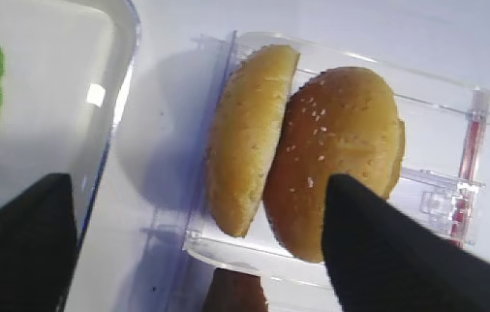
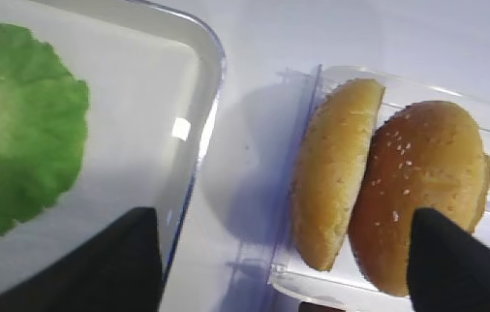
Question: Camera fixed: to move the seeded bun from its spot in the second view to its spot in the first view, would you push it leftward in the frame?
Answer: yes

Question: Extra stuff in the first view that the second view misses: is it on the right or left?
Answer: right

